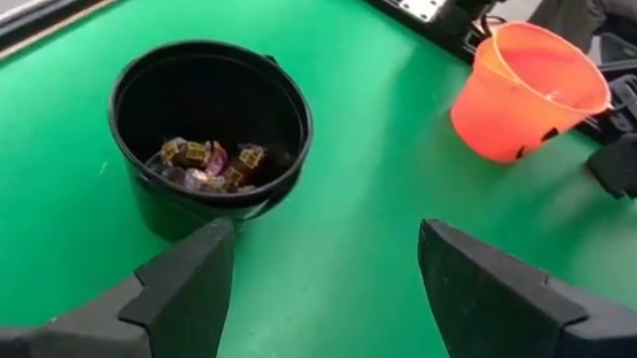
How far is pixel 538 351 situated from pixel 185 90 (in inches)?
13.77

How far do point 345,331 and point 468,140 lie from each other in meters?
0.303

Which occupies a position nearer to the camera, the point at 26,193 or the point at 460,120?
the point at 26,193

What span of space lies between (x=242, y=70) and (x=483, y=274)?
0.313m

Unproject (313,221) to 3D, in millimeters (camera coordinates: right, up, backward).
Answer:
(-6, -41, -421)

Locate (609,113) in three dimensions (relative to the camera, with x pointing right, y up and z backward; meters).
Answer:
(0.342, 0.078, -0.527)

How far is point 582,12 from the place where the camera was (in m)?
1.688

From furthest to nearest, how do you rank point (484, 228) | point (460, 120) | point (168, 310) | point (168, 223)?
point (460, 120) > point (484, 228) > point (168, 223) > point (168, 310)

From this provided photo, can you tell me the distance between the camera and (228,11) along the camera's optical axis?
55.6cm

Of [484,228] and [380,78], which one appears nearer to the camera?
[484,228]

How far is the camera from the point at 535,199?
54.2 cm

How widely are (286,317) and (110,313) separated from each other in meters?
0.317

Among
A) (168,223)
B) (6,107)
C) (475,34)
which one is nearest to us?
(168,223)

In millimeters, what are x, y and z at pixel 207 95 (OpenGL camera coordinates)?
(-98, 73, -376)

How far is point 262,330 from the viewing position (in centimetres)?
34.9

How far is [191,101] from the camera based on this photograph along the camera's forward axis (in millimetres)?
377

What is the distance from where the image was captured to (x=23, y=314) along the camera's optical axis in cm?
29.9

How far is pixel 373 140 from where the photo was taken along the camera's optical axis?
50.8cm

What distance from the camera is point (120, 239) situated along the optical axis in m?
0.350

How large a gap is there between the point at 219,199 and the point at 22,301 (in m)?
0.172

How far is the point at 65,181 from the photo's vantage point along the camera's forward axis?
361mm

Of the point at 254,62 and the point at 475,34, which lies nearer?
the point at 254,62

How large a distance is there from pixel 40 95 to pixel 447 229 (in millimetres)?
429
